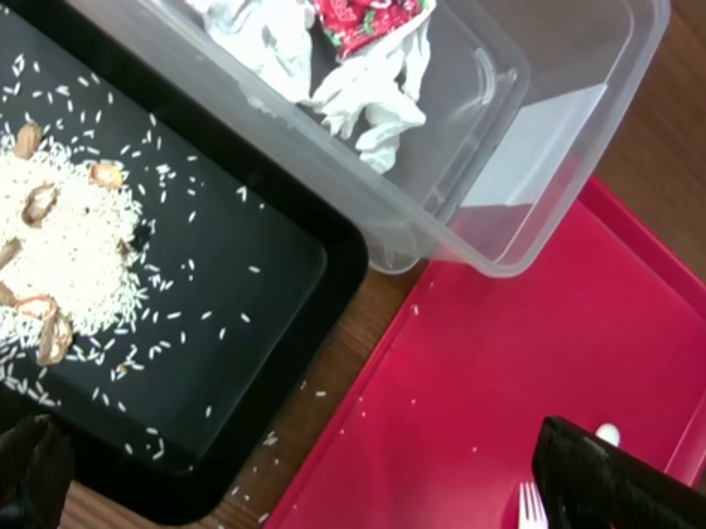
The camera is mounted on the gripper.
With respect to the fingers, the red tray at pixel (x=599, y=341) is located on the right.
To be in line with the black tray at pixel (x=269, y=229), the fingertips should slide 0.02 metres left.
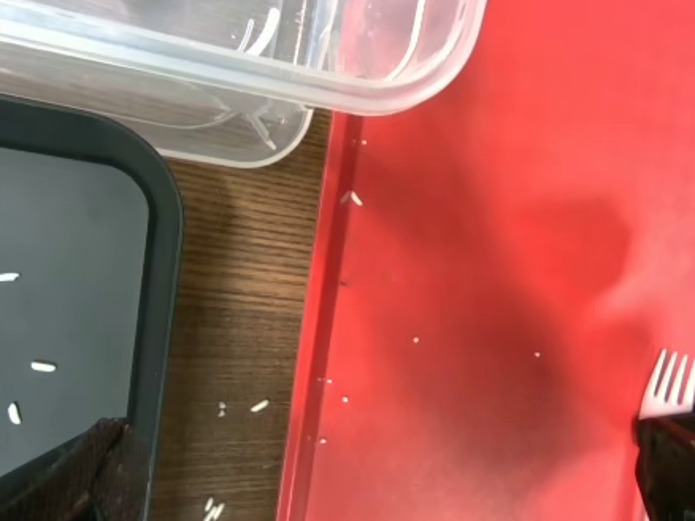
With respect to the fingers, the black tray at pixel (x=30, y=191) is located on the left.
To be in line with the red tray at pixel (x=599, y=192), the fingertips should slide 0.09 metres right.
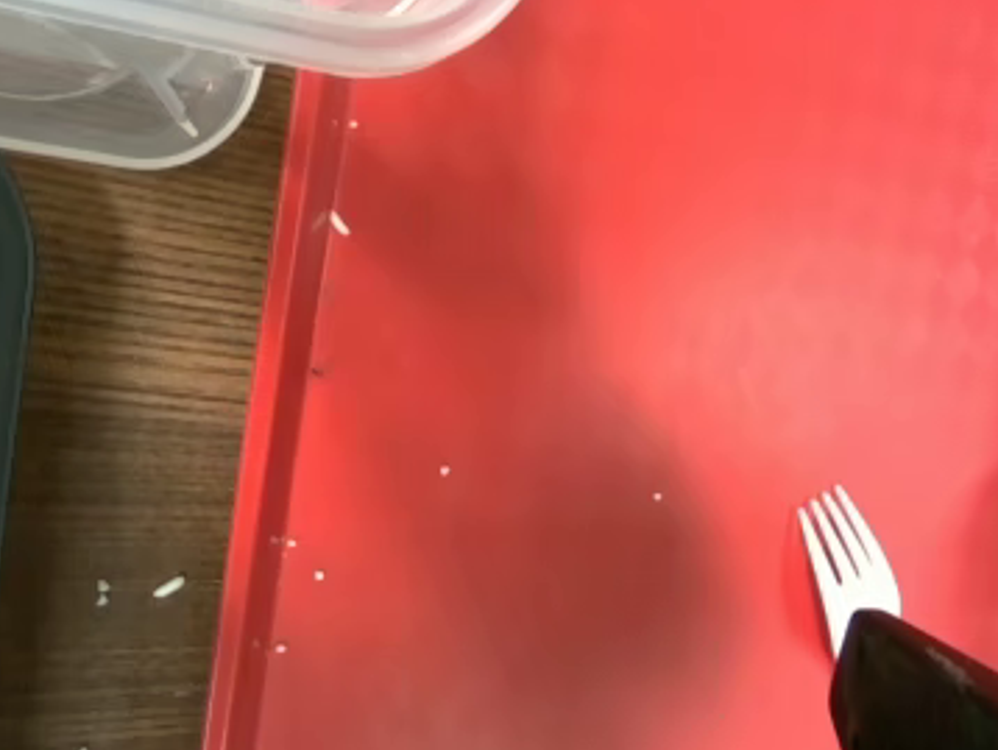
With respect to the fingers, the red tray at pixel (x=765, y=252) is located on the right.
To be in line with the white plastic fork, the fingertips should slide 0.13 metres right.
